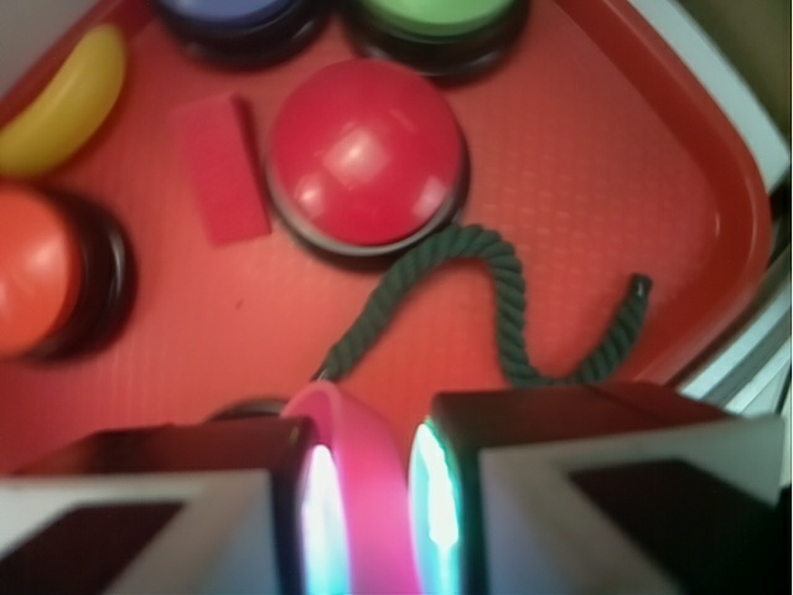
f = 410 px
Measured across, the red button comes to 3.0 inches.
